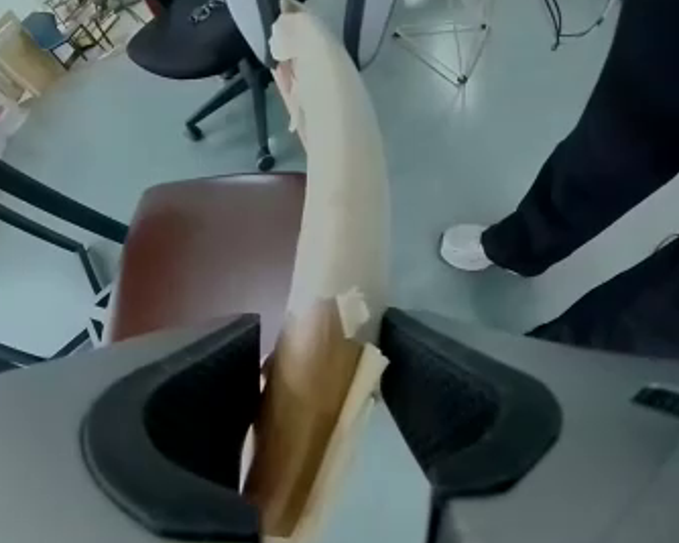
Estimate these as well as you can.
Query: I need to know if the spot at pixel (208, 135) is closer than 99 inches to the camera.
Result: yes
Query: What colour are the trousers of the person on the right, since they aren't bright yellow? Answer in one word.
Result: Black
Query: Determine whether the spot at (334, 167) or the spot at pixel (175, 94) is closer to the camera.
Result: the spot at (334, 167)
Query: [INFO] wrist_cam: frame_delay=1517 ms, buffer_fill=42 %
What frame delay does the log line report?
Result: The log line reports a frame delay of 1517 ms.
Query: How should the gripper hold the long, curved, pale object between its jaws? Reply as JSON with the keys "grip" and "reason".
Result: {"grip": "gentle but steady", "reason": "squeezing too hard could crush or mark it"}
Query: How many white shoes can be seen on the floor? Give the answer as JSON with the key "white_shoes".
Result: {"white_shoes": 1}
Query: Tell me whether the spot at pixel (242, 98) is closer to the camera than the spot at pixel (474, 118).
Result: no
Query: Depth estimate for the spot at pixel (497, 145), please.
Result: 33.2 inches
